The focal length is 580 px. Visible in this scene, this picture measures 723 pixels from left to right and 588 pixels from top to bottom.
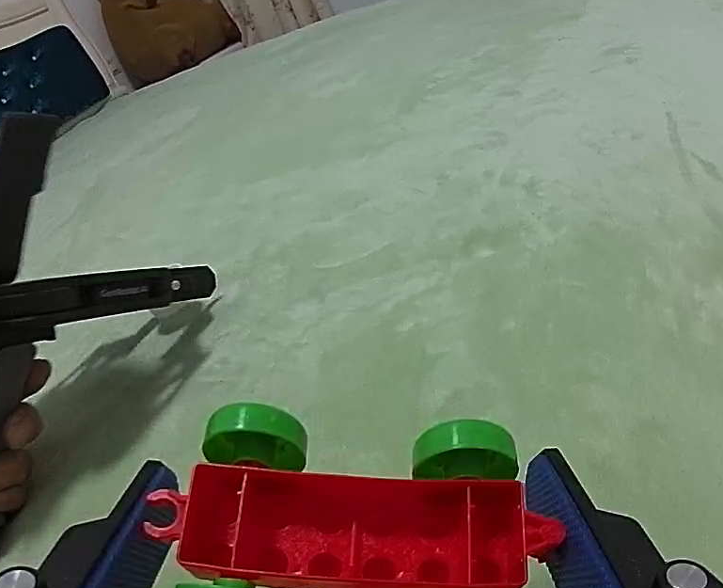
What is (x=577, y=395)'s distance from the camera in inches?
7.09

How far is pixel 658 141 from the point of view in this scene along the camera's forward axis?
0.300 m

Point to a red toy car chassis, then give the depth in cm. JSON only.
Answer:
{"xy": [358, 538], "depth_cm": 9.5}

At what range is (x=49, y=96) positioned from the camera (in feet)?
6.047

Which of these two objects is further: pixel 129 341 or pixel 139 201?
pixel 139 201

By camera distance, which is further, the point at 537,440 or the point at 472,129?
the point at 472,129

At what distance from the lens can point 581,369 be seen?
7.42 inches

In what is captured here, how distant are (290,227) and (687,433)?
0.295 m

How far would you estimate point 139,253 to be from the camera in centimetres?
48.3

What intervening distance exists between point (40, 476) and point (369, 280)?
198 millimetres

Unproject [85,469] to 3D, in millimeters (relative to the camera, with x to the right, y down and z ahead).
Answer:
(-132, 83, 245)

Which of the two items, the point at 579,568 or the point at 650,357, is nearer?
the point at 579,568

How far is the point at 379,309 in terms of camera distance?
265 millimetres

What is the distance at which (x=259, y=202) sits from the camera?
0.467 m

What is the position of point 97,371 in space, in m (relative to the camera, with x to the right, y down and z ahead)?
(-0.160, 0.046, 0.324)

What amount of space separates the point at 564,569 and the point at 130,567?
0.251ft

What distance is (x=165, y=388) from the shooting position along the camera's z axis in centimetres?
28.0

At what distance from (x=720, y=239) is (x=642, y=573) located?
188 millimetres
